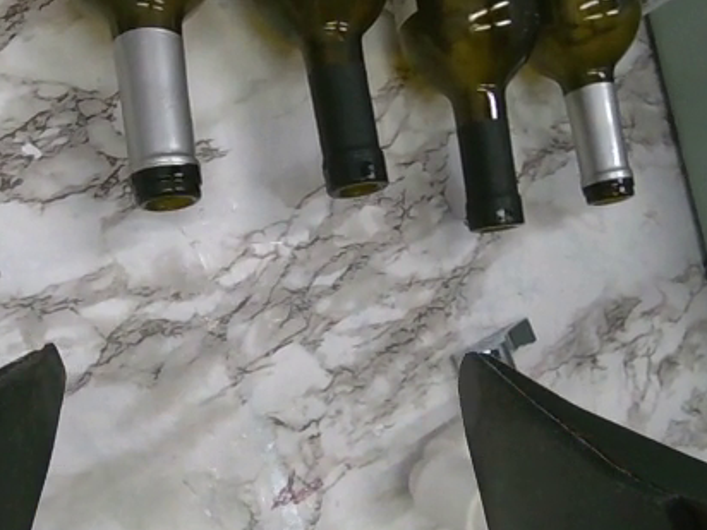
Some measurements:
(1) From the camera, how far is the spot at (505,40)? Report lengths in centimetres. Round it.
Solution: 36 centimetres.
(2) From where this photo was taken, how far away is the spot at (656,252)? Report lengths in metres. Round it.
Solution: 0.50 metres.
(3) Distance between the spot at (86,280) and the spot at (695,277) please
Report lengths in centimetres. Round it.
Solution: 43 centimetres.
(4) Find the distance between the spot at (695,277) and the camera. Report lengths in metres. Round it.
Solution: 0.52 metres.
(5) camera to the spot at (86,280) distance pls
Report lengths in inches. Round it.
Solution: 11 inches.
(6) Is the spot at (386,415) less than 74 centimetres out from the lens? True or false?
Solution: True.
